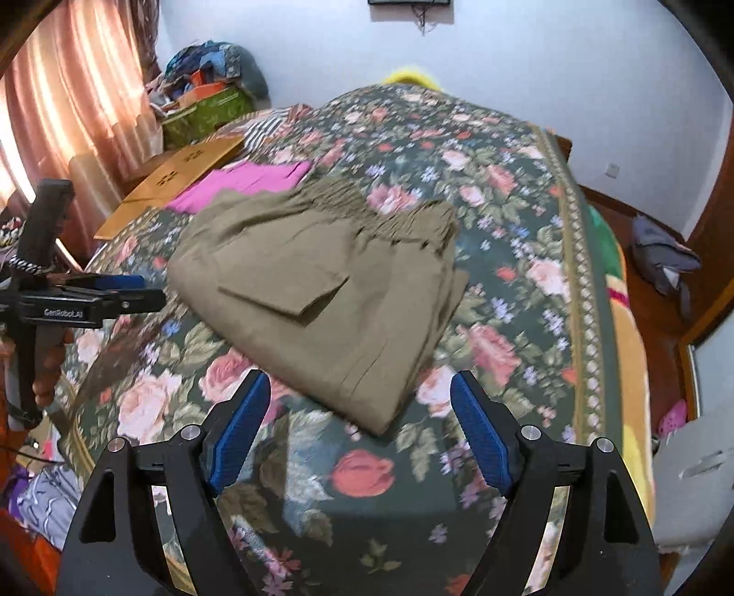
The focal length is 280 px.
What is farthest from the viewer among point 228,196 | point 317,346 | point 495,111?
point 495,111

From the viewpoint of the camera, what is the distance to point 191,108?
1.075 m

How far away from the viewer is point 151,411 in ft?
0.410

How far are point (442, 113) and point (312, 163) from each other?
36.0 centimetres

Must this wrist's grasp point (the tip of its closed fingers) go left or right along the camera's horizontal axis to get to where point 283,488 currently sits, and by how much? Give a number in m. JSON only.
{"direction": "left", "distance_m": 0.035}

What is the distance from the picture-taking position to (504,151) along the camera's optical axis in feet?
1.199

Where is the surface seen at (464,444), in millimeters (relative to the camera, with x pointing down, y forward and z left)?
(80, 139, -60)

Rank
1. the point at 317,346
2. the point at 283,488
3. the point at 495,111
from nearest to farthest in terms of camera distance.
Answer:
the point at 283,488 → the point at 317,346 → the point at 495,111

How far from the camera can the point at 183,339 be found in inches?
6.64

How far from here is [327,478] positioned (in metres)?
0.111

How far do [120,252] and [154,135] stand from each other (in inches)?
60.92

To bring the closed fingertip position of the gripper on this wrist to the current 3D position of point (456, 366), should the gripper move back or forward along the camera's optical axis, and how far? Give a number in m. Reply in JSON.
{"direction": "forward", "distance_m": 0.045}

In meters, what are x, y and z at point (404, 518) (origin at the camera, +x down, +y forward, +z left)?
(0.100, 0.103, -0.021)

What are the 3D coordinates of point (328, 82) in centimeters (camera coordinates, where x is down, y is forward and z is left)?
(-124.4, 122.9, 16.7)

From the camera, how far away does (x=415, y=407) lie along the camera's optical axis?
5.75 inches

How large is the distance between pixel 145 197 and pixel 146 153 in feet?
3.430

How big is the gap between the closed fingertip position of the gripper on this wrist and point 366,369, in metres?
0.006

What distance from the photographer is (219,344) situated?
16.4 cm

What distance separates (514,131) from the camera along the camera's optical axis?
0.422 meters

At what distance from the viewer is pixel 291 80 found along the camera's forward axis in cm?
125.0

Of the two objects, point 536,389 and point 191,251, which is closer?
point 536,389

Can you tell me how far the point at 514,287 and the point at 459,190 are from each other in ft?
0.487

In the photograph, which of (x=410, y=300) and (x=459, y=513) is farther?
(x=410, y=300)

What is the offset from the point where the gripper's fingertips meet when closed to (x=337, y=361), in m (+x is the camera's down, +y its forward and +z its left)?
(-0.009, 0.002, 0.011)

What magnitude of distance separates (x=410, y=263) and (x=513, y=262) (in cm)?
15.4

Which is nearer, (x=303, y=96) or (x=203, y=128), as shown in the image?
(x=203, y=128)
